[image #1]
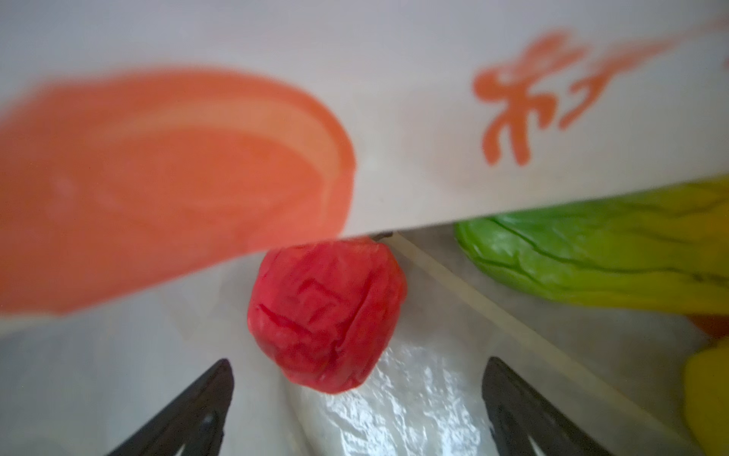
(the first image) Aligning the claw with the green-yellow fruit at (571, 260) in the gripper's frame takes 7.9 centimeters right and 3.5 centimeters up.
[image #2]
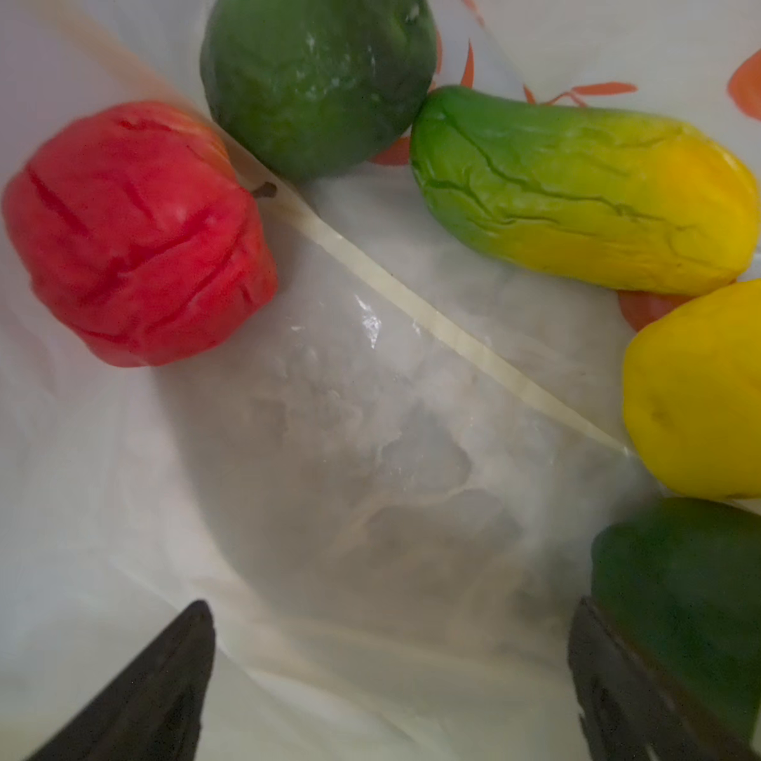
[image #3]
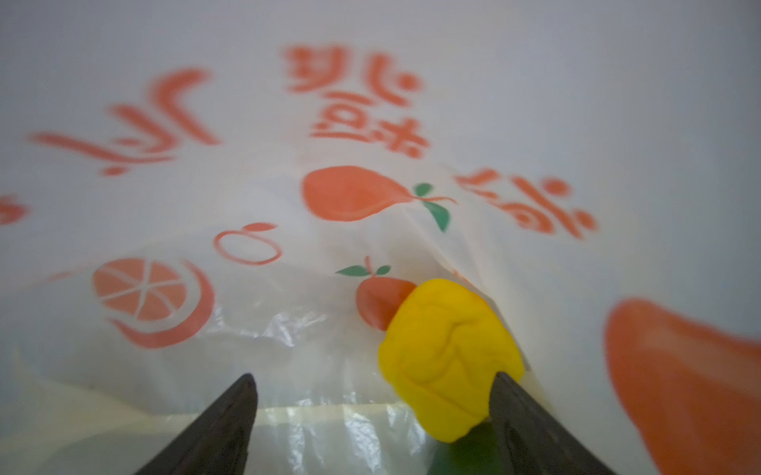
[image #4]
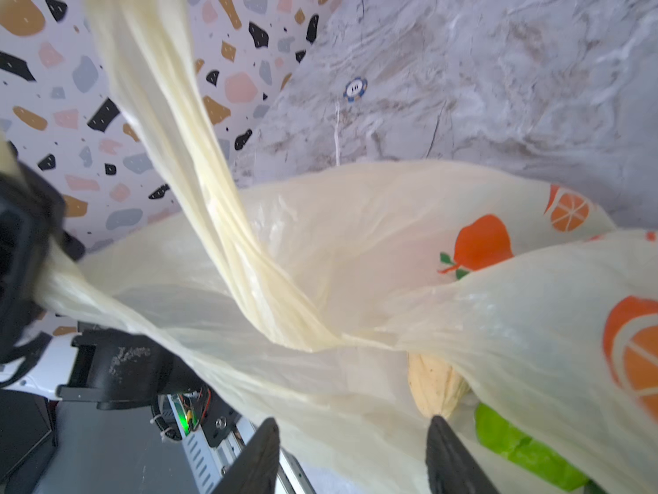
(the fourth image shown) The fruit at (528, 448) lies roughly 15.4 centimeters from the fingertips.
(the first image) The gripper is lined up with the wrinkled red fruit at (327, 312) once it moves 1.1 centimeters left and 1.3 centimeters up.
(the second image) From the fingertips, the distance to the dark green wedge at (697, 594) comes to 9.0 centimeters.
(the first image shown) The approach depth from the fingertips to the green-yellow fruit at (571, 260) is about 1.6 centimeters.
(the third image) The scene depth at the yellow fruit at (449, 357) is 13.2 centimeters.
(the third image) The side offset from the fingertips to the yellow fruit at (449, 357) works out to 3.8 centimeters right.
